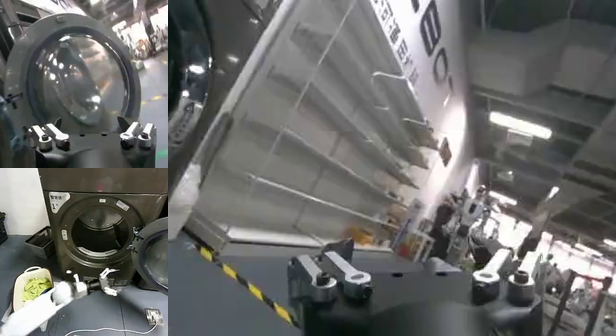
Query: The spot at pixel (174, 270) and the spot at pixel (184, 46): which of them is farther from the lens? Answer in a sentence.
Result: Comparing the spot at pixel (184, 46) and the spot at pixel (174, 270), the more distant object is the spot at pixel (174, 270).
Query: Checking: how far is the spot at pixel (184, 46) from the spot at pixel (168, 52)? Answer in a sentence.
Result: The actual distance between the spot at pixel (184, 46) and the spot at pixel (168, 52) is close to 37 mm.
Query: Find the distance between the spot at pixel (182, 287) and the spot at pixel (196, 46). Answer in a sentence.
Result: distance from the spot at pixel (182, 287) to the spot at pixel (196, 46) is roughly 973 mm
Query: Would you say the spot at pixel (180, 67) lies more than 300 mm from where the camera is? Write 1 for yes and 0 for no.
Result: 1
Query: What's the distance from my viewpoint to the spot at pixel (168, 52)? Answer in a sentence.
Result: Measured from the camera, the spot at pixel (168, 52) is 690 mm away.
